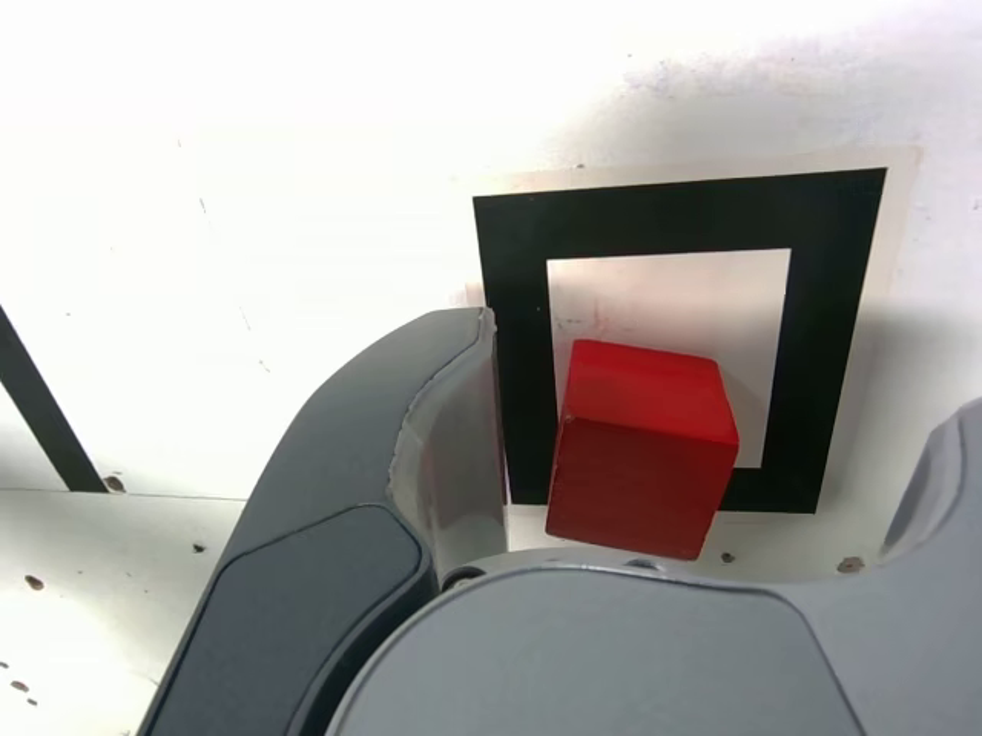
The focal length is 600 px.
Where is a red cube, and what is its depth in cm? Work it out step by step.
Pixel: (649, 440)
Edges: (559, 436), (733, 465)
Size in pixels = √((733 − 559)² + (465 − 436)²) = 176 px
True size ≈ 4.1 cm
Depth = focal length × true size / size in pixels = 600 × 4.1 / 176 = 14.0 cm
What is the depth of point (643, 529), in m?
0.154
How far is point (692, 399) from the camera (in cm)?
14.9
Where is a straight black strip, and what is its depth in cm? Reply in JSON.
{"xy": [32, 397], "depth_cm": 22.4}
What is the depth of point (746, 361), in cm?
16.6
